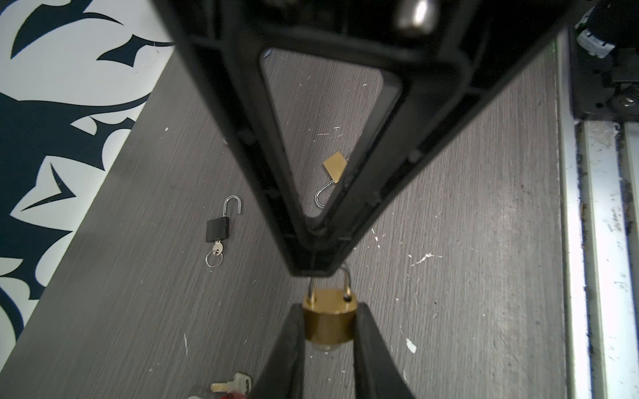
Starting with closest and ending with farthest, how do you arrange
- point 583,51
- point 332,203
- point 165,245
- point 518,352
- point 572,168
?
point 332,203, point 518,352, point 572,168, point 583,51, point 165,245

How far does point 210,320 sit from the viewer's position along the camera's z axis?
0.284 meters

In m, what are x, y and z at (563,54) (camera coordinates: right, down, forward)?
(0.277, -0.150, 0.261)

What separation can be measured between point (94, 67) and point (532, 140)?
74.4cm

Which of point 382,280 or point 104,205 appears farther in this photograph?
point 104,205

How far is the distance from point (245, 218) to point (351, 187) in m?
0.284

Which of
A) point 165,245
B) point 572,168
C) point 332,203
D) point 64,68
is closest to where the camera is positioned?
point 332,203

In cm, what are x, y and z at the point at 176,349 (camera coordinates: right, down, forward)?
(-19.3, 19.0, 28.5)

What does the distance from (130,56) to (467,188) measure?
70.3 centimetres

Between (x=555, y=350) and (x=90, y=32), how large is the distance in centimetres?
81.6

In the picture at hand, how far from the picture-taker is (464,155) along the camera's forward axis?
259mm

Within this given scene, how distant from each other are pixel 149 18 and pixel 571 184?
0.813 meters

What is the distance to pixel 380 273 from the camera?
0.245 metres

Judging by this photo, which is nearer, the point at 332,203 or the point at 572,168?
the point at 332,203

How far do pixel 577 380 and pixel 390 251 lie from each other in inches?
6.62

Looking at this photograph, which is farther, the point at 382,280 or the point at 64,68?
the point at 64,68

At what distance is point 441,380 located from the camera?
7.95 inches

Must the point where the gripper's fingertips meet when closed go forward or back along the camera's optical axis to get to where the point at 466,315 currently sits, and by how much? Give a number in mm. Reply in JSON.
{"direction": "forward", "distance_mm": 118}

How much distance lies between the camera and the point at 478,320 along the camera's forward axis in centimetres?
20.8

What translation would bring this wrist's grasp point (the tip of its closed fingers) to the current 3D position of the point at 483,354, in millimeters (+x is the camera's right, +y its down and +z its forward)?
(140, 86, 106)

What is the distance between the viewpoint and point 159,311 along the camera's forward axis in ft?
1.018

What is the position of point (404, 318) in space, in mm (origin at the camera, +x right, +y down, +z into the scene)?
(77, 121, 225)

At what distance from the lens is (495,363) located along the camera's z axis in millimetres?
196

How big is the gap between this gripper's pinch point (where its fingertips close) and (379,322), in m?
0.165

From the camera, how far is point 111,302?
34.0 centimetres

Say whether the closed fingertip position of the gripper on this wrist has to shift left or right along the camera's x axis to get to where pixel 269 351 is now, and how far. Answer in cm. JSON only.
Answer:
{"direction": "left", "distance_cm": 6.5}

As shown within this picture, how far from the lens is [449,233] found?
238 millimetres
